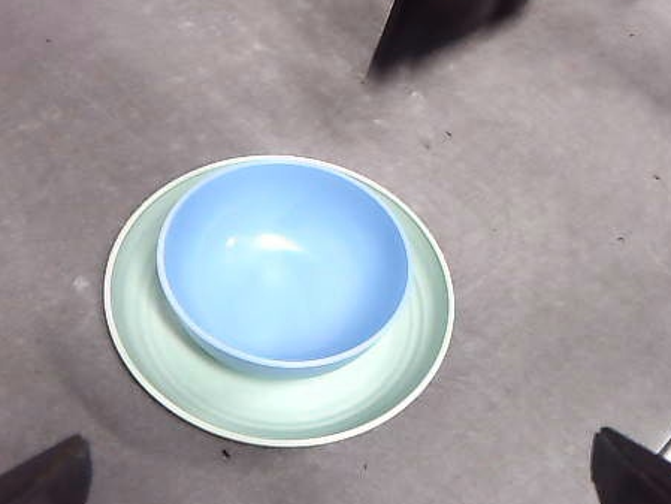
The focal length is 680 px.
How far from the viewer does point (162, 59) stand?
20.87 inches

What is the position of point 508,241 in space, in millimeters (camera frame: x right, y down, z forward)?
(120, -7, 468)

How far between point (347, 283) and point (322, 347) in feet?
0.153

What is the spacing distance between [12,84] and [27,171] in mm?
85

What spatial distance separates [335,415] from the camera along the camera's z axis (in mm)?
364

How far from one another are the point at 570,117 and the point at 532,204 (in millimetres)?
110

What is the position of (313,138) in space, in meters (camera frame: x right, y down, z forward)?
(-0.016, -0.083, 0.502)

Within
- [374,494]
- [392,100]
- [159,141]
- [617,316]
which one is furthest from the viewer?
[392,100]

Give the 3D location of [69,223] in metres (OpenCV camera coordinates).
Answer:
(-0.165, -0.017, 0.427)

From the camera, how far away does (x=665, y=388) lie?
415 millimetres

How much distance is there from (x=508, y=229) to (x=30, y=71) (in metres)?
0.360

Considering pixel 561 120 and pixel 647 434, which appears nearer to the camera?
pixel 647 434

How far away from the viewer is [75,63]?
0.513m

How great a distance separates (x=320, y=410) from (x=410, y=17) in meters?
0.236

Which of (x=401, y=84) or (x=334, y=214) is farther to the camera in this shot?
(x=401, y=84)

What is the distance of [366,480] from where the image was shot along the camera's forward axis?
35.5cm

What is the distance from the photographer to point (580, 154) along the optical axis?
53.3 centimetres

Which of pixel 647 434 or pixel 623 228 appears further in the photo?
pixel 623 228

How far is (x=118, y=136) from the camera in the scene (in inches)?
18.74

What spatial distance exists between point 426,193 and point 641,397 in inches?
7.61

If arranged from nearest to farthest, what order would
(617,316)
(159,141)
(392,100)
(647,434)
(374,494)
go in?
(374,494) < (647,434) < (617,316) < (159,141) < (392,100)

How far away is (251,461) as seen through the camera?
35.3 cm

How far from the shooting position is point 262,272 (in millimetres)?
413
